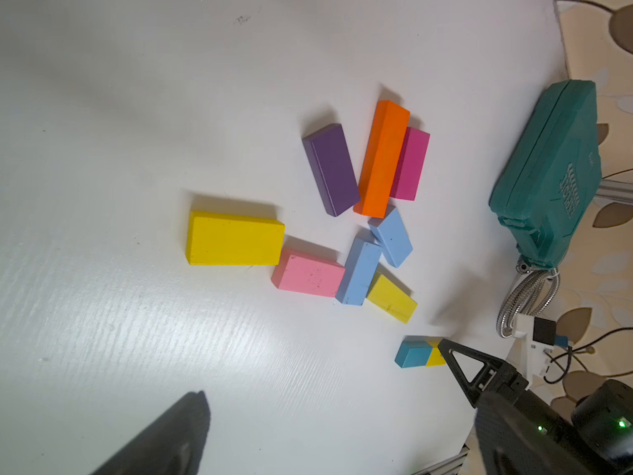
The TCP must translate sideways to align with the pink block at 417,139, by 2.7 inches right.
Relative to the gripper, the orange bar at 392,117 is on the right.
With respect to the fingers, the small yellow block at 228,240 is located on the left.
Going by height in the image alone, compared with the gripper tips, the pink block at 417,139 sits higher.
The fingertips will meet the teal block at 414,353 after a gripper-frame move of 3.8 inches right, 7.8 inches down and 8.3 inches forward.
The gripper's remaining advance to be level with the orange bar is 7.4 inches.
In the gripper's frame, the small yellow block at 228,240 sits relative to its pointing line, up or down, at 0.4 inches up.
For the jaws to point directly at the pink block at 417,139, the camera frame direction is up.
